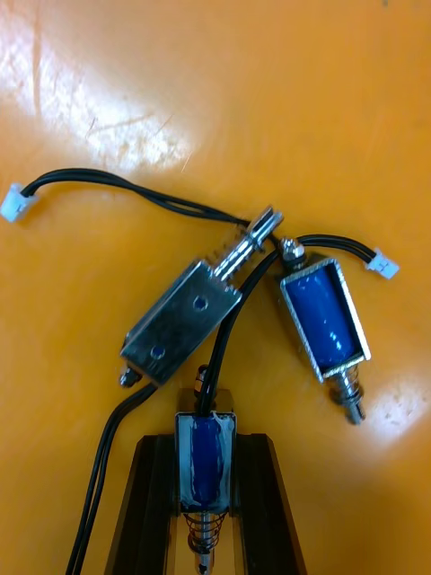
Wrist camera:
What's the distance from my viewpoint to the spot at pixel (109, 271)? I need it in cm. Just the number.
9.4
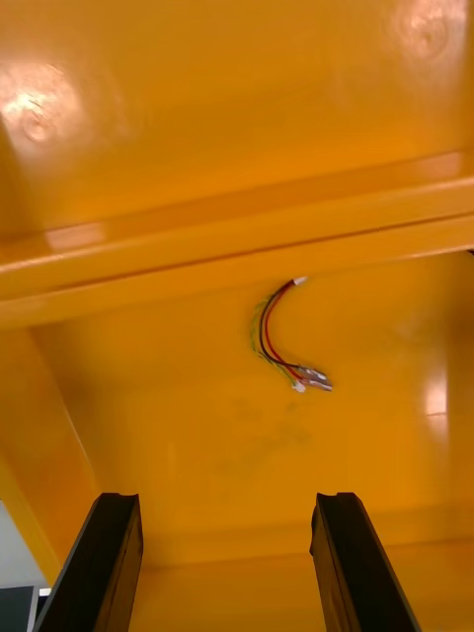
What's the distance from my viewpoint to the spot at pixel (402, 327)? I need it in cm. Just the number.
25.4
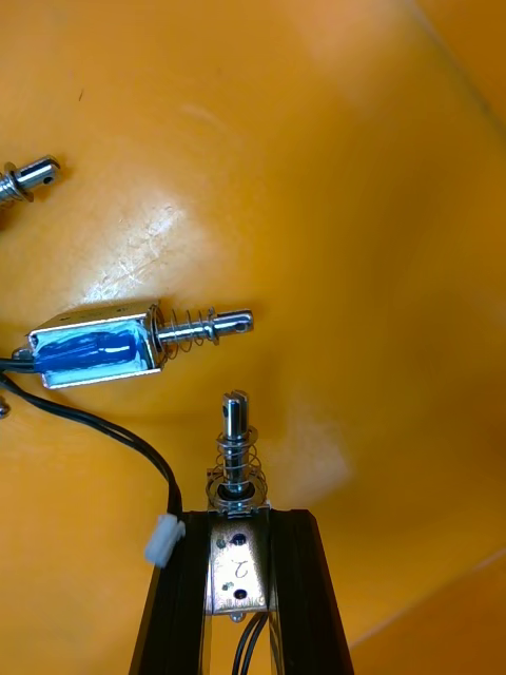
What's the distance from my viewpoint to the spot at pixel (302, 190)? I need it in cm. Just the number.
10.1
